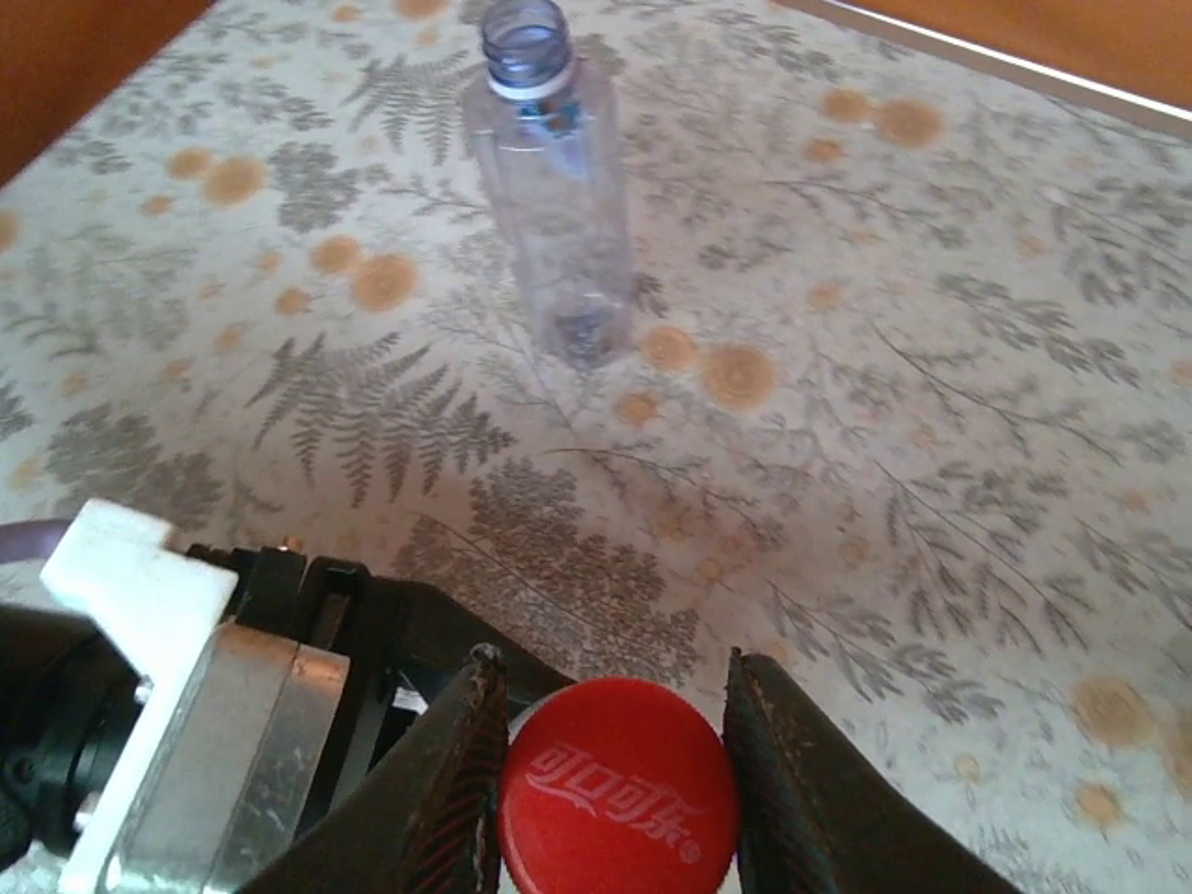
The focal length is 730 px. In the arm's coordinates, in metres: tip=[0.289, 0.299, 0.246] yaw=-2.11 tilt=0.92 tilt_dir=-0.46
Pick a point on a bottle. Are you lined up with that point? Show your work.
Bottle: pixel (541, 107)
Going straight down, the gripper lands at: (613, 696)
Error right in the image ≈ -0.028 m
Error up in the image ≈ 0.205 m
Image right, in the arm's axes = (cos(yaw), sin(yaw)) = (cos(-2.11), sin(-2.11)) = (-0.513, -0.858)
Image up, in the arm's axes = (-sin(yaw), cos(yaw)) = (0.858, -0.513)
Move = error right × image right + error up × image up = -0.028 × (-0.513, -0.858) + 0.205 × (0.858, -0.513) = (0.190, -0.081) m
Goal = tip + move = (0.289, 0.299) + (0.190, -0.081) = (0.479, 0.218) m
Distance to move = √(0.190² + (-0.081)²) = 0.207 m
Lined up (within 0.02 m)? 0.207 ≥ 0.02, so no
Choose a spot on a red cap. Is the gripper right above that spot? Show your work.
Red cap: pixel (619, 790)
Going straight down, the gripper lands at: (613, 696)
Error right in the image ≈ 0.001 m
Error up in the image ≈ -0.012 m
Image right, in the arm's axes = (cos(yaw), sin(yaw)) = (cos(-2.11), sin(-2.11)) = (-0.513, -0.858)
Image up, in the arm's axes = (-sin(yaw), cos(yaw)) = (0.858, -0.513)
Move = error right × image right + error up × image up = 0.001 × (-0.513, -0.858) + (-0.012) × (0.858, -0.513) = (-0.011, 0.005) m
Goal = tip + move = (0.289, 0.299) + (-0.011, 0.005) = (0.278, 0.304) m
Distance to move = √((-0.011)² + 0.005²) = 0.012 m
Lined up (within 0.02 m)? 0.012 < 0.02, so yes
